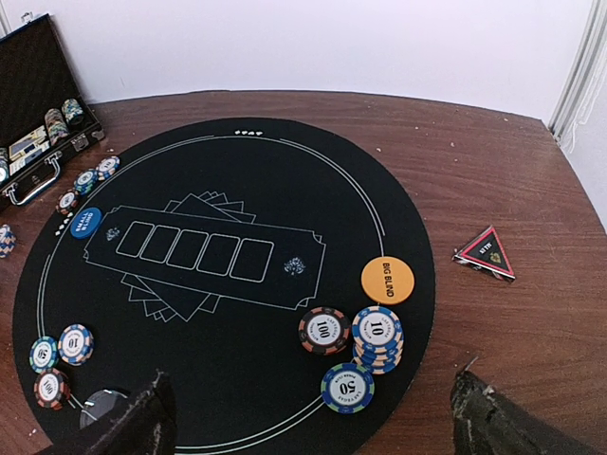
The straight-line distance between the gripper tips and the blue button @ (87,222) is 37.6 centimeters.
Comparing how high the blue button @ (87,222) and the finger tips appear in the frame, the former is higher.
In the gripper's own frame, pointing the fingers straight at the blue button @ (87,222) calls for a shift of 27.8 centimeters to the left and 4.6 centimeters down.
